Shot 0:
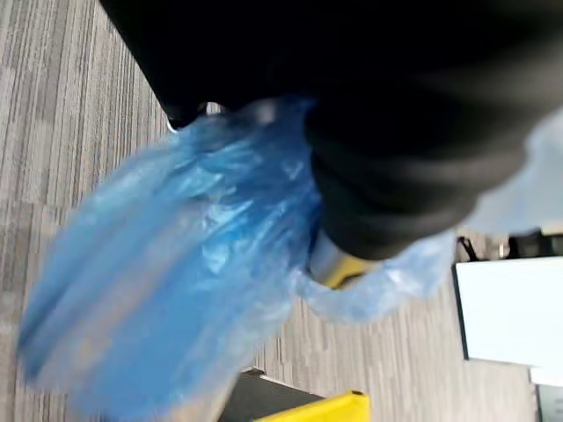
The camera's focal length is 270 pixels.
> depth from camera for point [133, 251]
approx. 3.8 inches
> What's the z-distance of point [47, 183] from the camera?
approx. 22.0 inches
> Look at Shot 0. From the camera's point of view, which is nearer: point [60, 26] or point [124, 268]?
point [124, 268]
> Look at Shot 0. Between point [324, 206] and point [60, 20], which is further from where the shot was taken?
point [60, 20]
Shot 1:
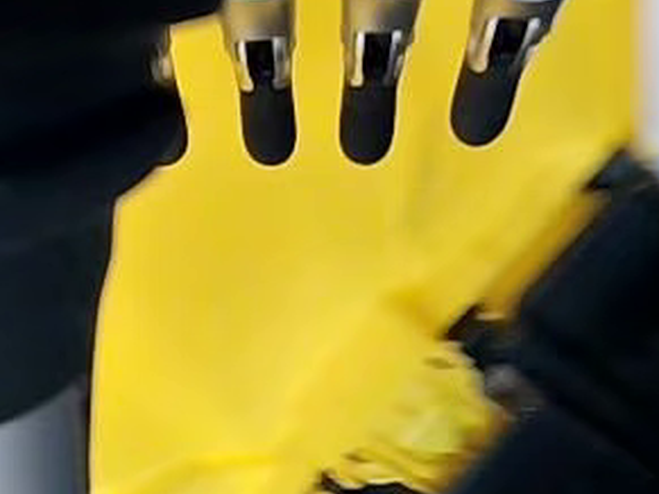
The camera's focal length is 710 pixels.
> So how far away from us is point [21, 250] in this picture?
approx. 2.6 inches
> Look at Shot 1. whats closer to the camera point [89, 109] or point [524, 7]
point [89, 109]
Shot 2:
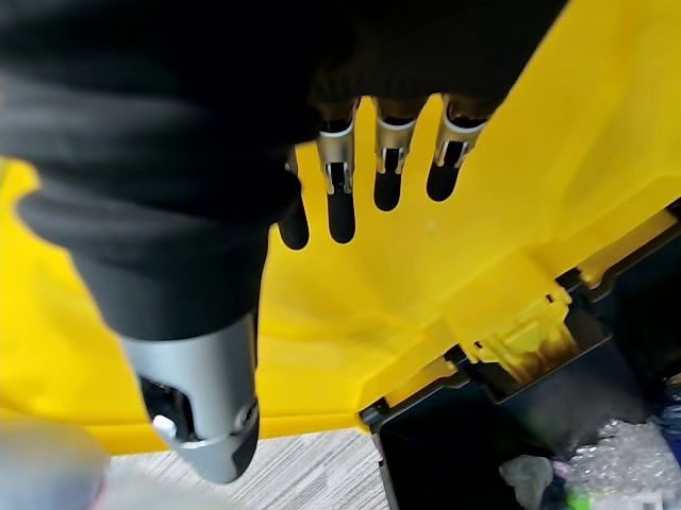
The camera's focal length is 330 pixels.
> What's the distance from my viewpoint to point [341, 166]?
approx. 5.9 inches
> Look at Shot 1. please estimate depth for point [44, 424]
approx. 3.1 inches
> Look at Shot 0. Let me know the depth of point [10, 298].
approx. 19.7 inches
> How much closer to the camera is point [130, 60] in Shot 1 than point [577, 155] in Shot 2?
6.5 inches
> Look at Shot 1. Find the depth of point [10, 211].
approx. 2.4 inches
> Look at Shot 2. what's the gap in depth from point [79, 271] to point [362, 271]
approx. 6.9 inches
